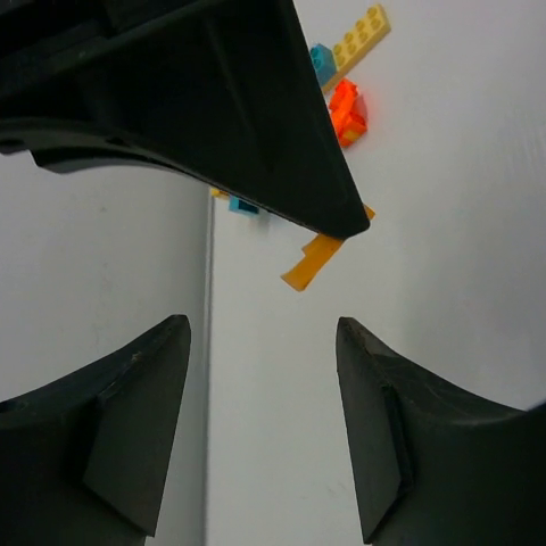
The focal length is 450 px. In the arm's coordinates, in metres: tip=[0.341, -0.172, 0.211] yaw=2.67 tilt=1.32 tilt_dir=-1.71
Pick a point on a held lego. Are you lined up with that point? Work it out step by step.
Held lego: at (311, 258)
Going straight down, the gripper lands at: (537, 360)
Error right in the picture ≈ 0.010 m (as if seen from straight overhead; perspective puts the point's pixel left of the landing spot)
Error up in the picture ≈ 0.025 m
Picture right, in the arm's axes = (cos(yaw), sin(yaw)) = (cos(2.67), sin(2.67)) = (-0.891, 0.454)
Picture up, in the arm's axes = (-sin(yaw), cos(yaw)) = (-0.454, -0.891)
Move = error right · picture right + error up · picture up = 0.010 · (-0.891, 0.454) + 0.025 · (-0.454, -0.891) = (-0.020, -0.018) m
Goal = tip + move = (0.341, -0.172) + (-0.020, -0.018) = (0.321, -0.190) m
Distance to move = √((-0.020)² + (-0.018)²) = 0.027 m
Lined up (within 0.02 m)? 0.027 ≥ 0.02, so no
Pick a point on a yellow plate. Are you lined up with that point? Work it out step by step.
Yellow plate: at (361, 32)
Going straight down, the gripper lands at: (537, 360)
Error right in the picture ≈ -0.103 m
Error up in the picture ≈ 0.321 m
Picture right, in the arm's axes = (cos(yaw), sin(yaw)) = (cos(2.67), sin(2.67)) = (-0.891, 0.454)
Picture up, in the arm's axes = (-sin(yaw), cos(yaw)) = (-0.454, -0.891)
Move = error right · picture right + error up · picture up = -0.103 · (-0.891, 0.454) + 0.321 · (-0.454, -0.891) = (-0.054, -0.333) m
Goal = tip + move = (0.341, -0.172) + (-0.054, -0.333) = (0.287, -0.505) m
Distance to move = √((-0.054)² + (-0.333)²) = 0.337 m
Lined up (within 0.02 m)? 0.337 ≥ 0.02, so no
